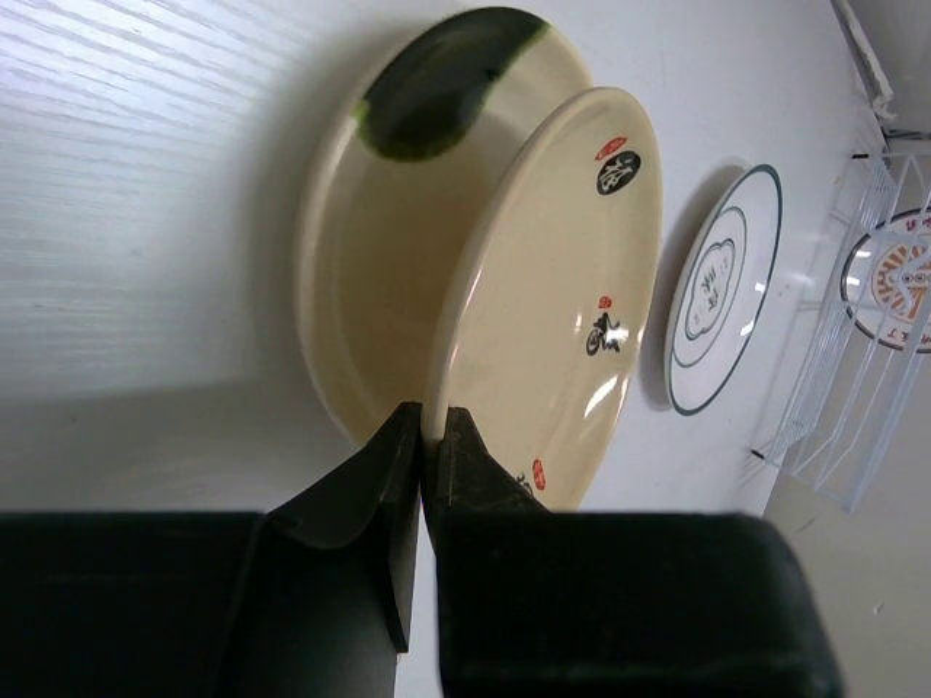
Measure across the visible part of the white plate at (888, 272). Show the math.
Actual size ≈ 15.8 cm
Edge pixels: (864, 334), (913, 211)
Size in pixels = √((913 − 864)² + (334 − 211)²) = 132 px
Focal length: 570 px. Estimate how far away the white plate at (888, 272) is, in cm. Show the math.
Depth = focal length × actual size ÷ size in pixels = 570 × 15.8 ÷ 132 = 68.2 cm
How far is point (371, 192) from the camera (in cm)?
16.1
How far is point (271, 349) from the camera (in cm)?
17.0
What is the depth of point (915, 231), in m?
0.673
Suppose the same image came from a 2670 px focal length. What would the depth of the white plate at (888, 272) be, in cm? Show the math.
Depth = focal length × actual size ÷ size in pixels = 2670 × 15.8 ÷ 132 = 319.6 cm
